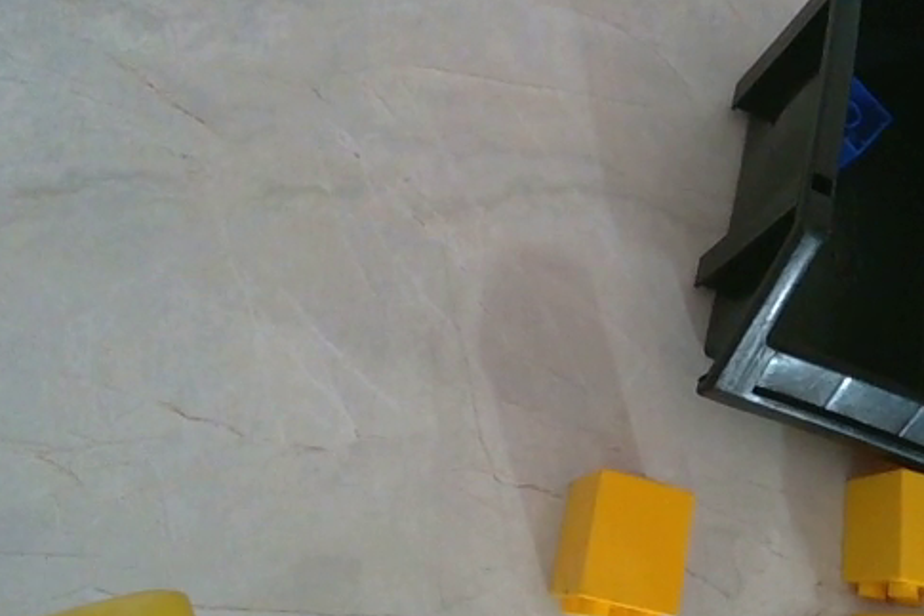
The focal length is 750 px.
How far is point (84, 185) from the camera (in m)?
0.236
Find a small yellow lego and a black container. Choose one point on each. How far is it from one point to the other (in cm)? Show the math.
Small yellow lego: pixel (622, 557), depth ≈ 22.1 cm
Black container: pixel (892, 315), depth ≈ 31.9 cm
Gap across the image ≈ 14.5 cm
Depth gap = 31.9 - 22.1 = 9.8 cm
Total distance = √(gap across the image² + depth gap²) = √(14.5² + 9.8²) = 17.5 cm
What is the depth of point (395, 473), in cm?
23.9
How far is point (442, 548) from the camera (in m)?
0.236
